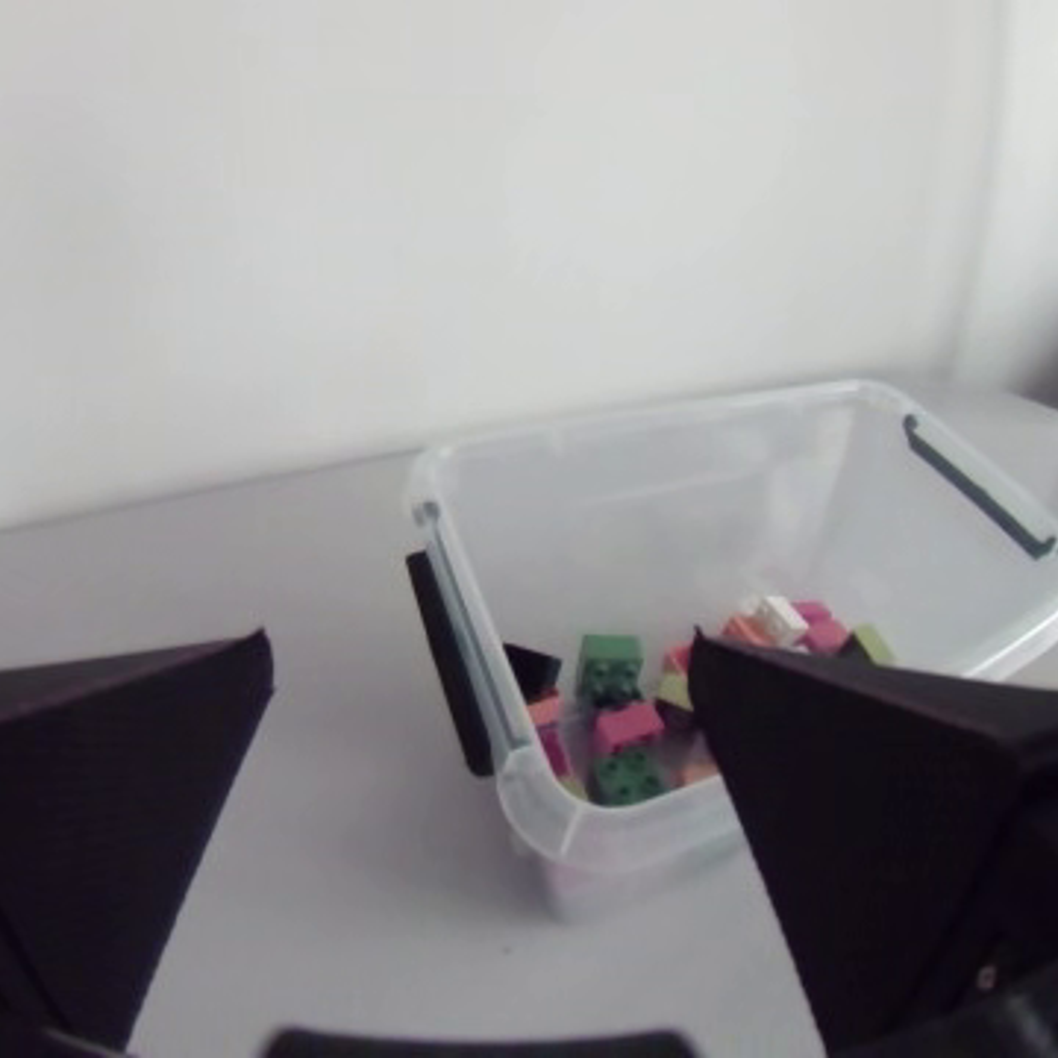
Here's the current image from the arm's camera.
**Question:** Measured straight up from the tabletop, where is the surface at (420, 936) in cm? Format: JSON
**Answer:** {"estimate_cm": 0.0}

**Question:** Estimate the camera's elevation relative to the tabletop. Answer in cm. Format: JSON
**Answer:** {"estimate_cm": 33.3}

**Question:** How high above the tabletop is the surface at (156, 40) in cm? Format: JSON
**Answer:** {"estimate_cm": 38.9}

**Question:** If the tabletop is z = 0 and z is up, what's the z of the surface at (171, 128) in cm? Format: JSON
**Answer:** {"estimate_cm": 31.7}

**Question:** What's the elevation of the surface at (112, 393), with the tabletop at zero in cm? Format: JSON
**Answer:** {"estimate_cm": 11.1}

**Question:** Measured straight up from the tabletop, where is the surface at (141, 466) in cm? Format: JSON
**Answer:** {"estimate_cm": 3.3}

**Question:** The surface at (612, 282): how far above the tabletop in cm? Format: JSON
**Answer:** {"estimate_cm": 13.9}

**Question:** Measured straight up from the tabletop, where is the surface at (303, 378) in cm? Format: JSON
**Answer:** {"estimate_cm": 8.8}

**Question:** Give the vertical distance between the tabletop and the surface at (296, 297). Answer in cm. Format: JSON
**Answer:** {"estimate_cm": 16.2}

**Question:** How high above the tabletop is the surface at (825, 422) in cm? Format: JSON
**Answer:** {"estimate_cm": 16.0}

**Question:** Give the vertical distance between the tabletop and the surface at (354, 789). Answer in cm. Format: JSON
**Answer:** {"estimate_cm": 0.0}

